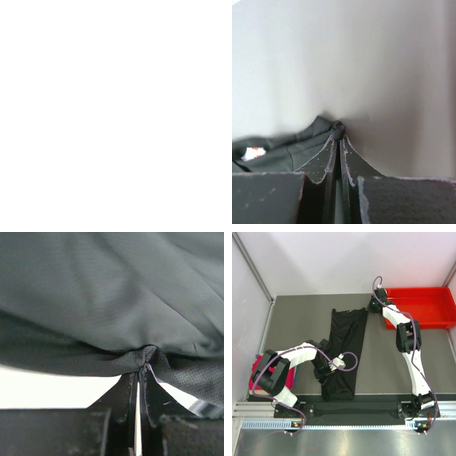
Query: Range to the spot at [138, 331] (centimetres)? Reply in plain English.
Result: Its depth is about 14.0 centimetres.
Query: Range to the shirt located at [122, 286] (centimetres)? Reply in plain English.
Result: Its depth is about 12.2 centimetres.
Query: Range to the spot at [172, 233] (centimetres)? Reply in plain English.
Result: Its depth is about 10.8 centimetres.
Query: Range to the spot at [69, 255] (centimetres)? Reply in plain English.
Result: Its depth is about 10.6 centimetres.
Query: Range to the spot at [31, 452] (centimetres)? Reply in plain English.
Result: Its depth is about 3.2 centimetres.
